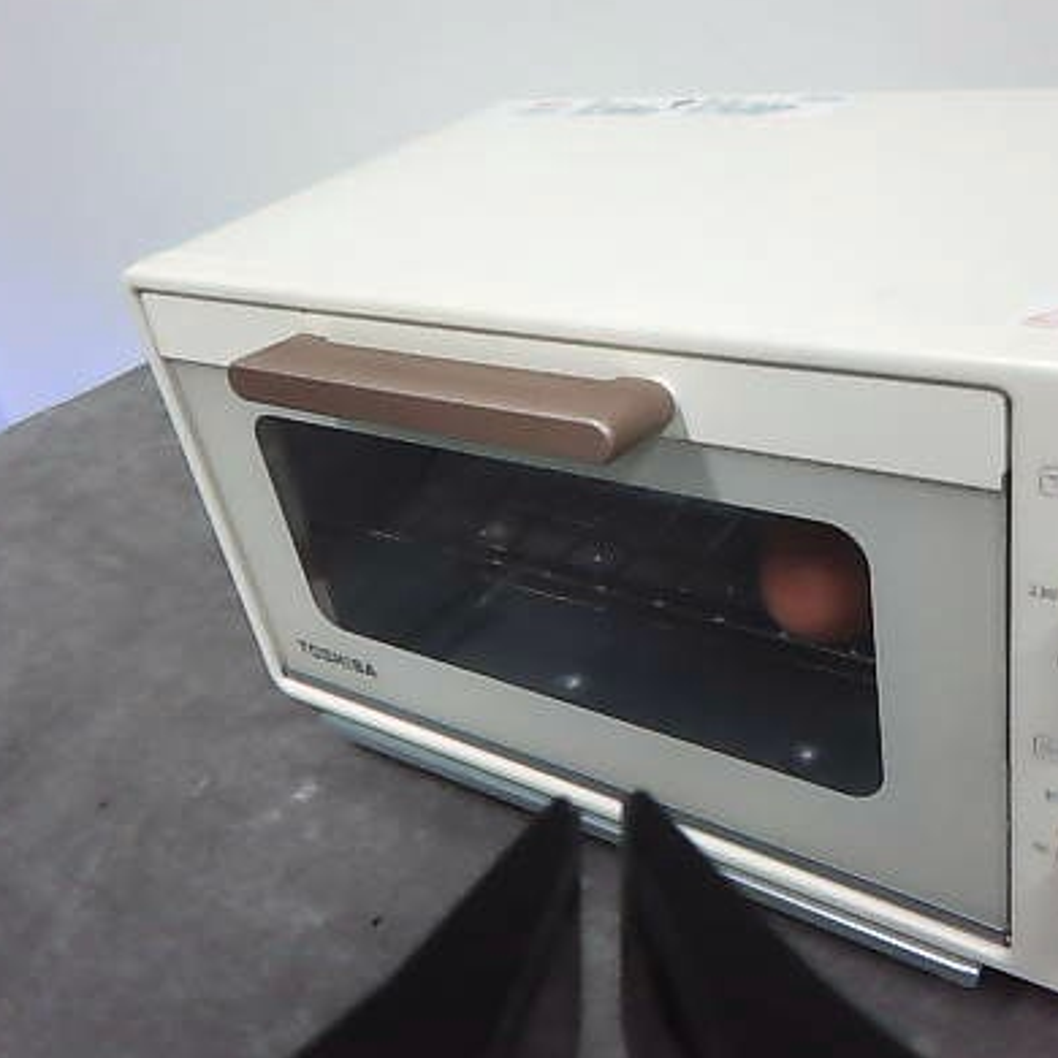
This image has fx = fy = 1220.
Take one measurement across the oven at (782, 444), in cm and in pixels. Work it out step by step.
Real size ≈ 27.7 cm
Endpoints: (782, 99), (782, 904)
Size in pixels = 904 - 99 = 805 px
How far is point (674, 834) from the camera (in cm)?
11.1
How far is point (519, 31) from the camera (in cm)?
75.6
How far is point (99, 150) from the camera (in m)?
0.903
